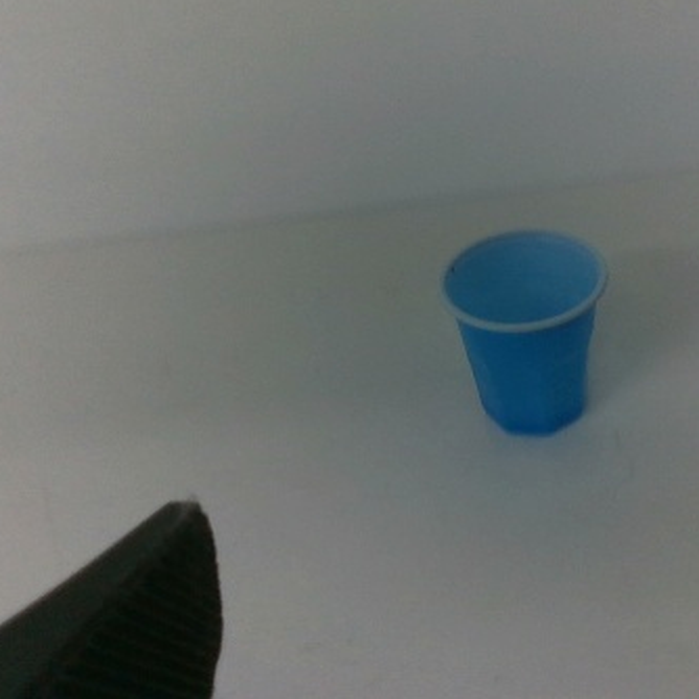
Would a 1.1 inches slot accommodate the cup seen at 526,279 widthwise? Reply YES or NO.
NO
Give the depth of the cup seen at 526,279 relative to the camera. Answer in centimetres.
around 43.2 centimetres
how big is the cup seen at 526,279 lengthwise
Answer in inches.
around 3.5 inches
